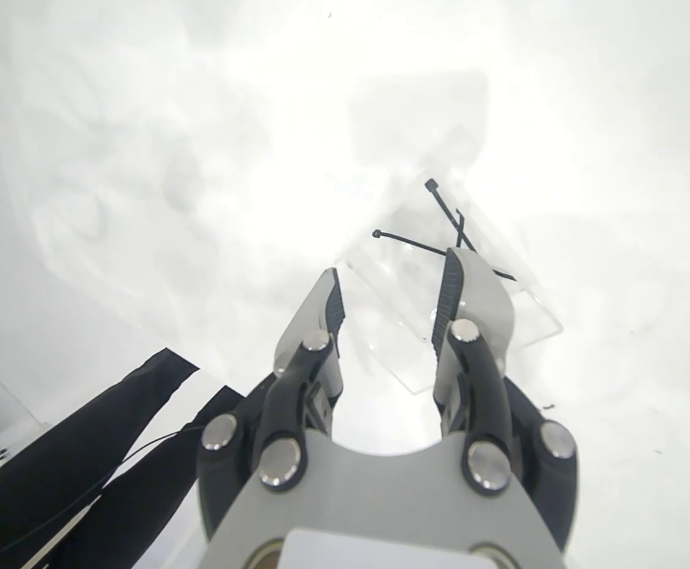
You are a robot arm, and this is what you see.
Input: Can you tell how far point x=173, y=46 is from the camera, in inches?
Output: 6.4 in
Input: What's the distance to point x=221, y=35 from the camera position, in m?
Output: 0.149 m
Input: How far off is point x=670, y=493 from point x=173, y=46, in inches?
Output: 17.1 in
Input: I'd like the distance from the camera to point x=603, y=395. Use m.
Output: 0.156 m
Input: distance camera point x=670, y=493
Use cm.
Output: 17.0 cm
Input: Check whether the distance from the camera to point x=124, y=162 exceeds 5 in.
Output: Yep
